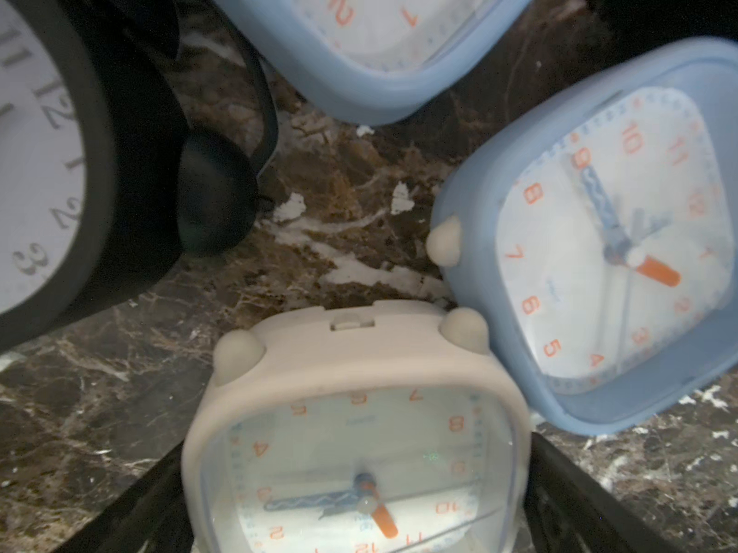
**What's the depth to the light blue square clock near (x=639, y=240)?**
9.5 cm

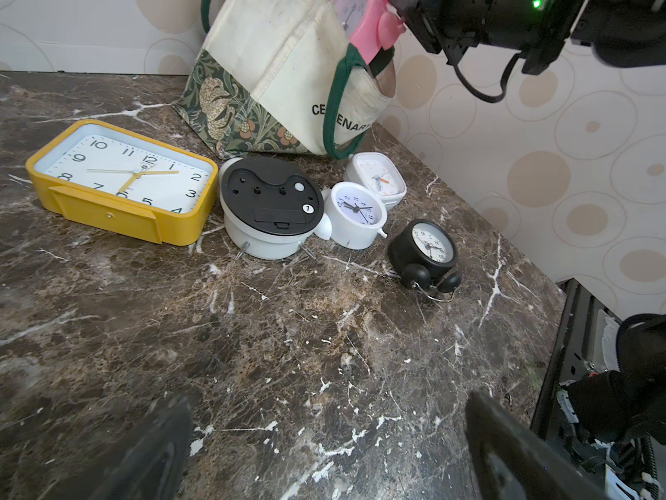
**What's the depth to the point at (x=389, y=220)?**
46.2 cm

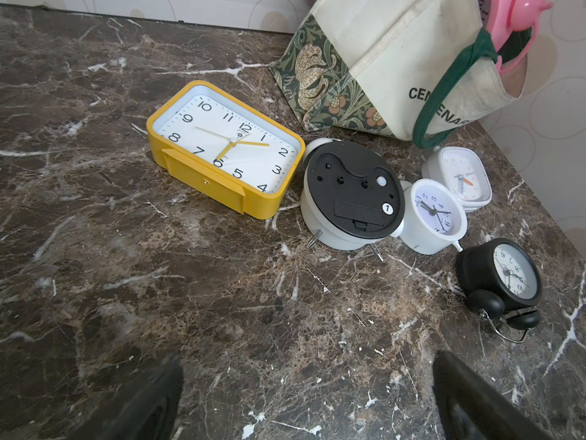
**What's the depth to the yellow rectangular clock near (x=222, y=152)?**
27.3 cm

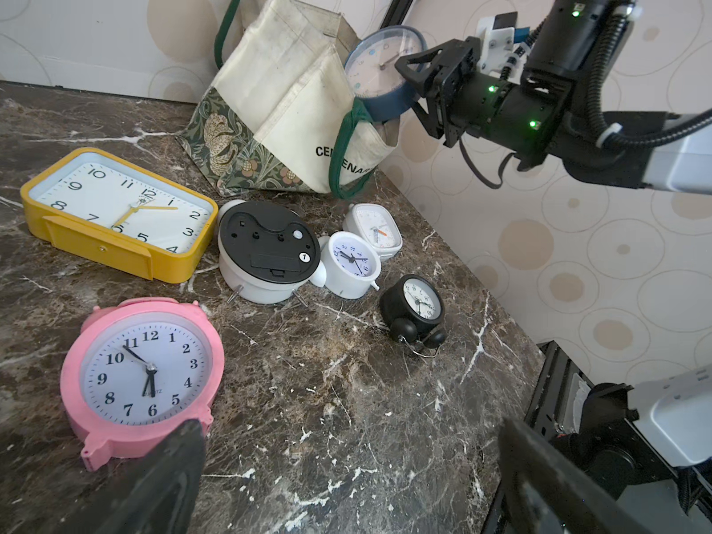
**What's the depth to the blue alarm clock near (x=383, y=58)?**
41.9 cm

